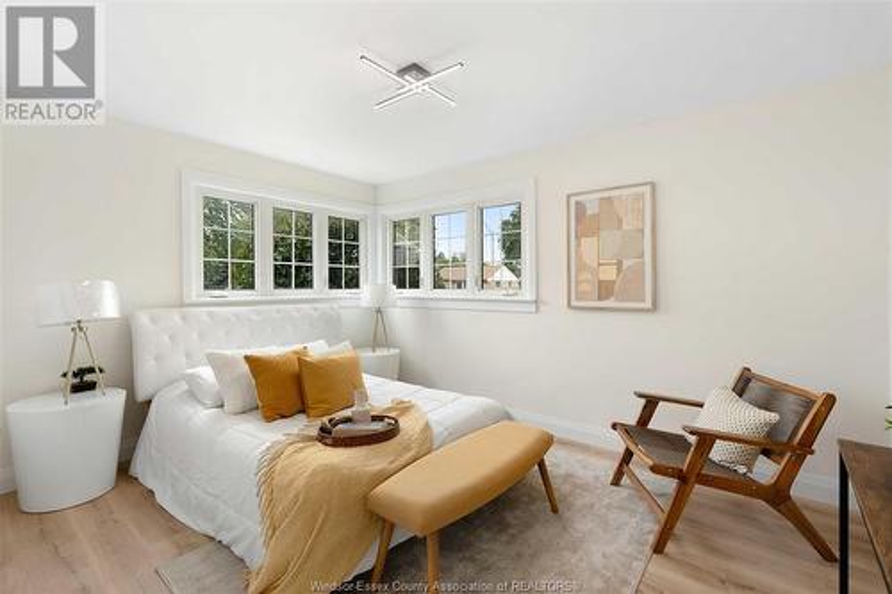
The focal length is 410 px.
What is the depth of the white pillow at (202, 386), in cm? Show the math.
Edge pixels: (194, 367), (211, 408)
Physical size ≈ 28.3 cm
Size in pixels = √((211 - 194)² + (408 - 367)²) = 44 px
Distance = focal length × physical size / size in pixels = 410 × 28.3 / 44 = 263.7 cm
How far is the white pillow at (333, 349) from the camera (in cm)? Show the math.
Edge pixels: (319, 355), (351, 344)
Physical size ≈ 25.9 cm
Size in pixels = √((351 - 319)² + (355 - 344)²) = 34 px
Distance = focal length × physical size / size in pixels = 410 × 25.9 / 34 = 312.3 cm
